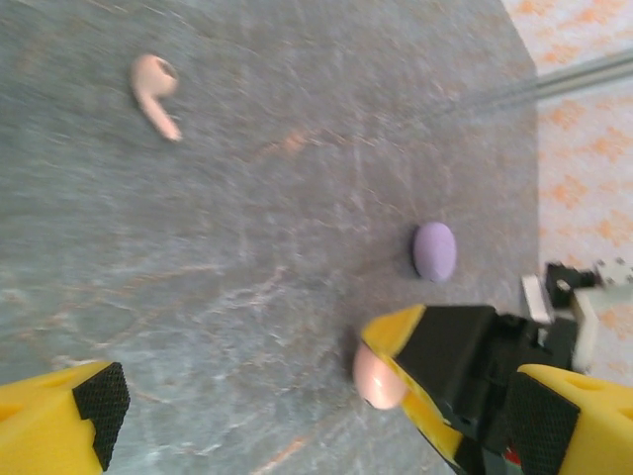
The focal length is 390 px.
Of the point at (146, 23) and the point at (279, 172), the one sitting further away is the point at (279, 172).
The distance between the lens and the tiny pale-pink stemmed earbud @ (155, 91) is 155mm.
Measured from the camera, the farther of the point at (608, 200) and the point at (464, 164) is the point at (608, 200).
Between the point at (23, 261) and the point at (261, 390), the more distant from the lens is the point at (261, 390).
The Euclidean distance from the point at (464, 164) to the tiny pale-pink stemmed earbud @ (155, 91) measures 338mm.
